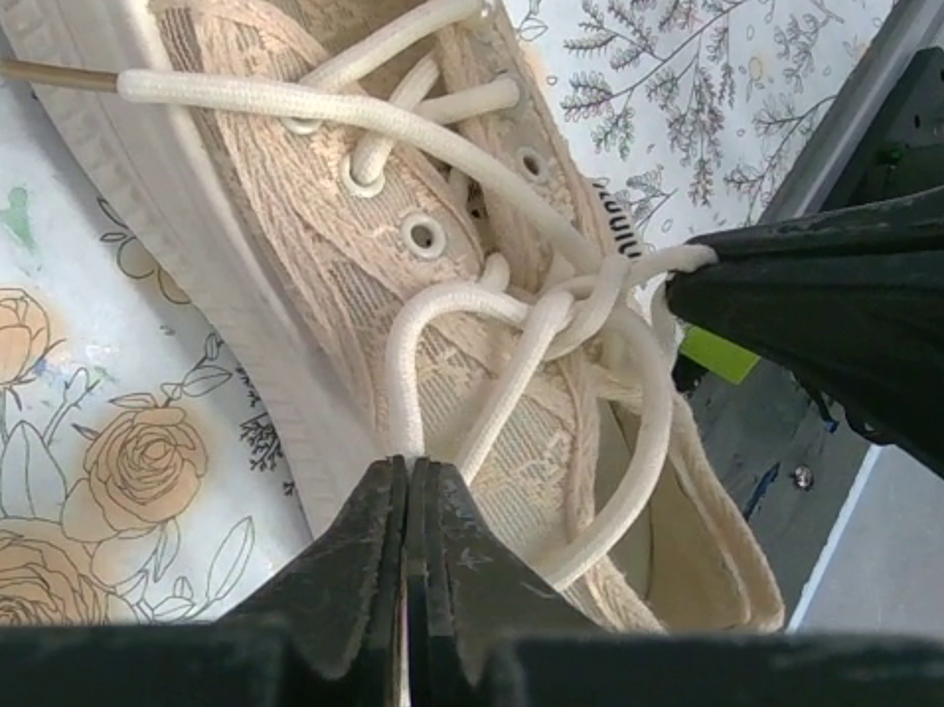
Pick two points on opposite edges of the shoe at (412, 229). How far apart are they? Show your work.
True span ≈ 8.0 cm
Edge pixels: (233, 350), (557, 133)
Span in the image = √((557 - 233)² + (350 - 133)²) = 390 px
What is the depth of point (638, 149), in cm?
28.7
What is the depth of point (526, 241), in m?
0.160
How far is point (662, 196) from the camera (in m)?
0.296
